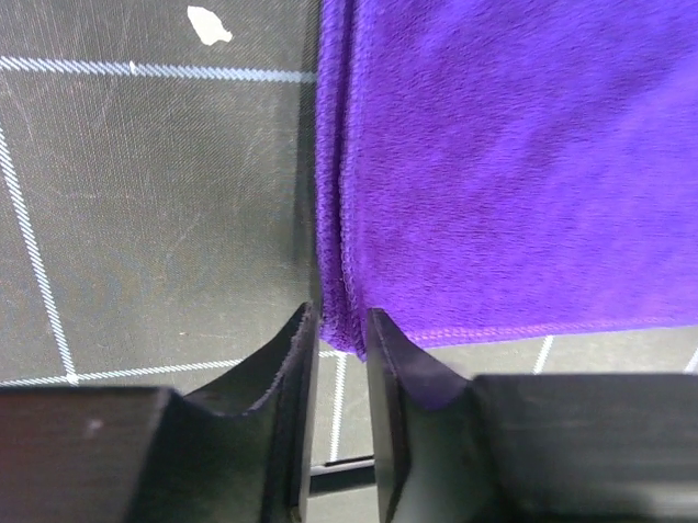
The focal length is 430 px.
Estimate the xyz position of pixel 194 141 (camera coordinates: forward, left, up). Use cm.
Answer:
(13.2, 4.7, 3.7)

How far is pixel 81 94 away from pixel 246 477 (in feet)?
0.37

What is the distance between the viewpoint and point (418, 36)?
0.422ft

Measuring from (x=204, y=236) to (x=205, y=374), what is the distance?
6.0 cm

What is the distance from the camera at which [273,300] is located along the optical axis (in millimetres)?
164

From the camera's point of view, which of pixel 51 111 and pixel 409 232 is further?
pixel 409 232

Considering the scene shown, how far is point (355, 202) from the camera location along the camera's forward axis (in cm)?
14.7

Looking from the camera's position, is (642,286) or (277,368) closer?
(277,368)

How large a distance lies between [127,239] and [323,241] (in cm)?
6.4

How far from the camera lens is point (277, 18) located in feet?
0.40

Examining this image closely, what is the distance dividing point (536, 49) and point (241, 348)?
0.15m

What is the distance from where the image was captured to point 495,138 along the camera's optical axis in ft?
0.49

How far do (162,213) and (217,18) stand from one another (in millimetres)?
61

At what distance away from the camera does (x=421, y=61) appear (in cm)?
13.2

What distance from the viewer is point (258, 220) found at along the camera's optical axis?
0.15 metres

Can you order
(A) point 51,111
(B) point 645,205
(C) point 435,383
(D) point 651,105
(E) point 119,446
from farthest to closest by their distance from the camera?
1. (B) point 645,205
2. (D) point 651,105
3. (A) point 51,111
4. (C) point 435,383
5. (E) point 119,446

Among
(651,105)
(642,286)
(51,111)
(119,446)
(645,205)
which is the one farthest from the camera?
(642,286)

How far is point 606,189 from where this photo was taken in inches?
6.61

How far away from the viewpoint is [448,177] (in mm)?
151

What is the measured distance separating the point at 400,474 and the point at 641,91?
0.510ft

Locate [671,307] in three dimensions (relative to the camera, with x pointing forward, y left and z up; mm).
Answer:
(208, -158, -23)

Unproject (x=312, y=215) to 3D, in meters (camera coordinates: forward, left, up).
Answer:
(0.152, 0.013, 0.016)

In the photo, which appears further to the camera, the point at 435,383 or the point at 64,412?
the point at 435,383
